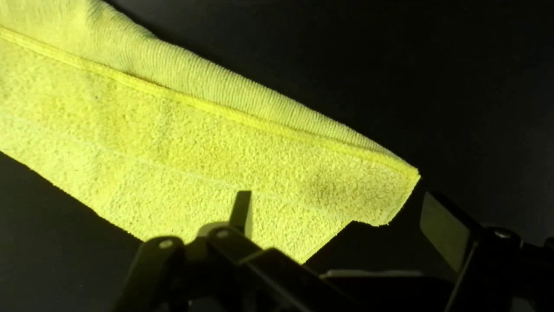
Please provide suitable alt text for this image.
A yellow textured cloth lies on a dark surface, with the dark jaws of a gripper at the bottom edge.
How far back from the lens is the spot at column 526, row 113?
7.0 inches
How far away does the spot at column 168, row 183 sit from the point where this was shot?
9.7 inches
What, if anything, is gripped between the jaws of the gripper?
The jaws are open, and nothing appears to be gripped between them.
Can you tell how far the towel at pixel column 173, row 138 is from the camera?
8.3 inches
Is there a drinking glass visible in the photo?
No, there is no drinking glass visible in the photo.
